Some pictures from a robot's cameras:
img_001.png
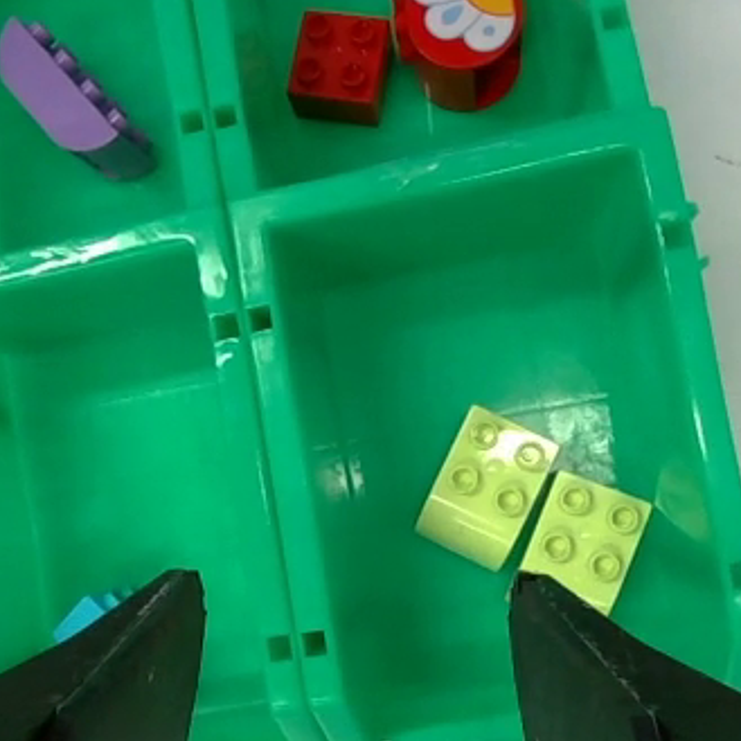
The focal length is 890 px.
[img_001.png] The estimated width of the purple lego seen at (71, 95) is 2.5 cm.
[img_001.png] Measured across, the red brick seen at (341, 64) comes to 3.3 cm.
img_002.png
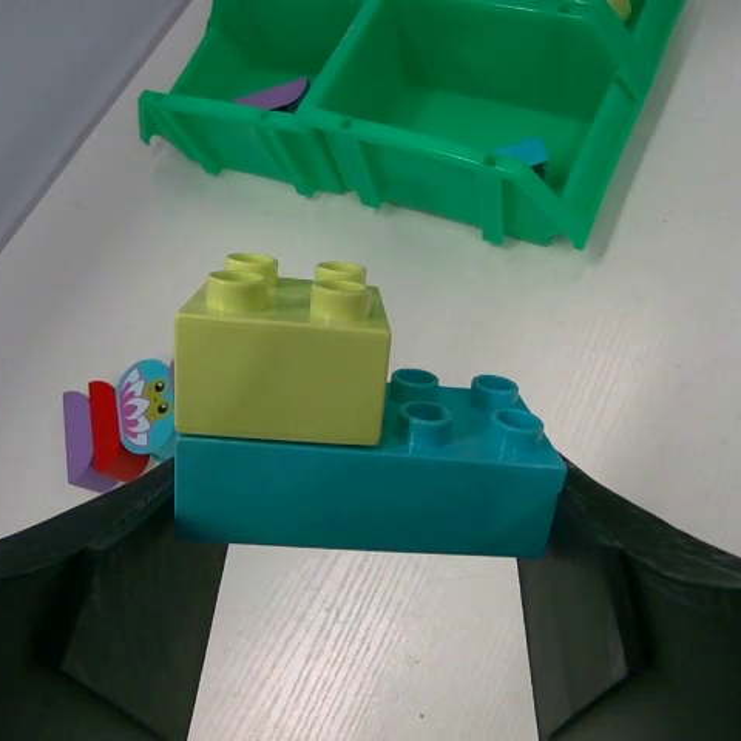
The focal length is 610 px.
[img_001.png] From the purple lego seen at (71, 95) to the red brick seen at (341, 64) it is 9.5 cm.
